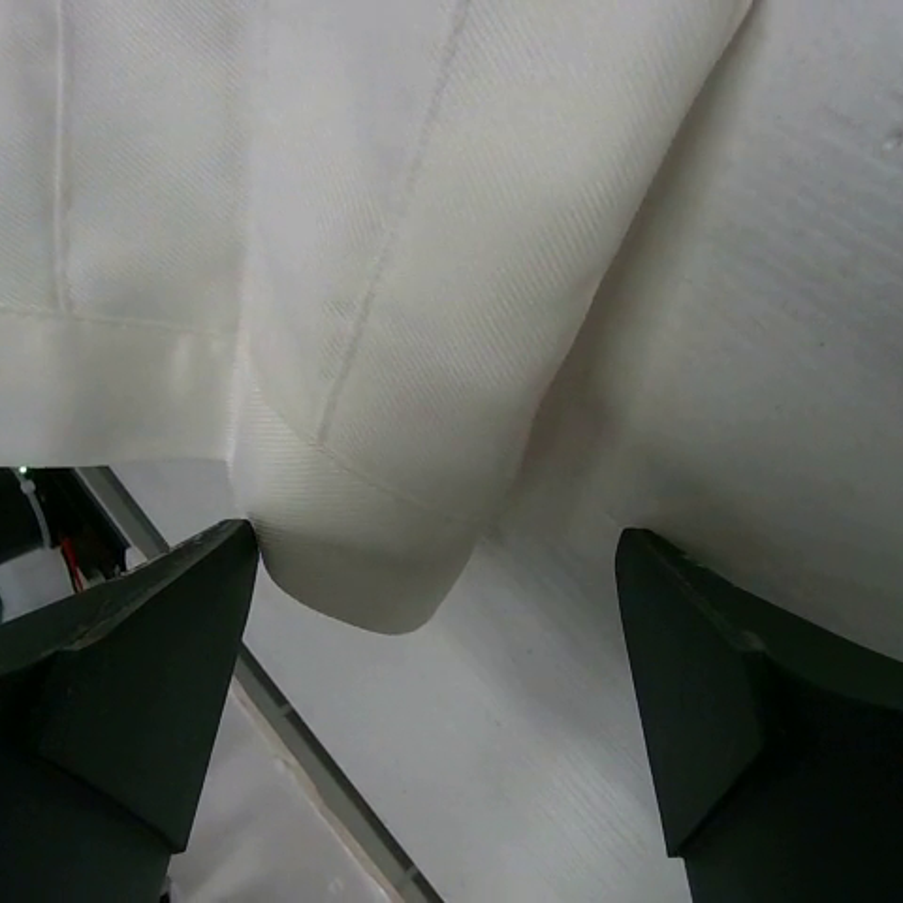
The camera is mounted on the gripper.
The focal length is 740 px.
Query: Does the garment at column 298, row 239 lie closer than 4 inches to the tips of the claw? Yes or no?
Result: Yes
